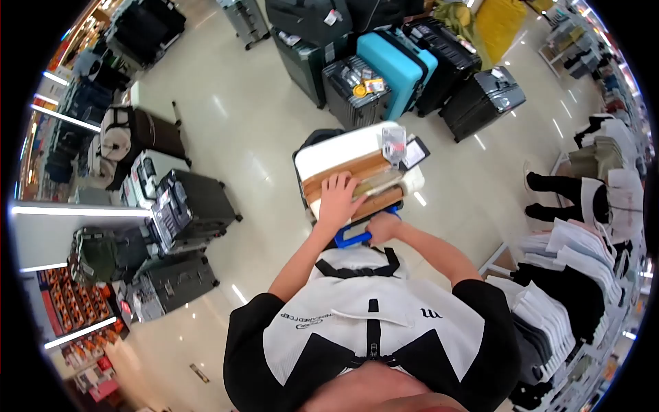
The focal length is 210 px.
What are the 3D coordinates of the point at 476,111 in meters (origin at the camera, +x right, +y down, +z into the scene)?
(0.945, -0.680, 1.087)

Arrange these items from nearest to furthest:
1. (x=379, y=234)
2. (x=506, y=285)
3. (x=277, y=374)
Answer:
(x=277, y=374) < (x=379, y=234) < (x=506, y=285)

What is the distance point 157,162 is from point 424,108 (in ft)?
7.426

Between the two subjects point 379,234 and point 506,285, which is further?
point 506,285

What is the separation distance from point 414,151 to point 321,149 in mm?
265

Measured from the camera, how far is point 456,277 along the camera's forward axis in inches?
14.18

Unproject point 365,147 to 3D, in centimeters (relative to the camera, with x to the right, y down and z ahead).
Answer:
(8.0, -18.3, 58.2)

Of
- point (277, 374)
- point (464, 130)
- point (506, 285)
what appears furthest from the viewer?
point (464, 130)

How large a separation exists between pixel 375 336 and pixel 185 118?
5.522m

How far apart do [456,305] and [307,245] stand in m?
0.341

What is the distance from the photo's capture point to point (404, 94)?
42.33 inches

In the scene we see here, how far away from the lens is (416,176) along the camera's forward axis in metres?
0.596

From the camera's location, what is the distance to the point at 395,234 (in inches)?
22.48

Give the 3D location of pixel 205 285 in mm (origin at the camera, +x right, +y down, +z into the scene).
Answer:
(-1197, 679, 1553)

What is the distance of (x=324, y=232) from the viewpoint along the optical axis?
19.67 inches

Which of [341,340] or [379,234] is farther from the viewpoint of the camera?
[379,234]

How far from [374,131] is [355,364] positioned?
0.586m

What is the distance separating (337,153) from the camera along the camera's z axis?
58.7 centimetres

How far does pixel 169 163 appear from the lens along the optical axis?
132.5cm

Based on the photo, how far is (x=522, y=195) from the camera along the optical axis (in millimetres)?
1556

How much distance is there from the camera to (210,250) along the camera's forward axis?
173.6 centimetres

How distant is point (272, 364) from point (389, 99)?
1303mm
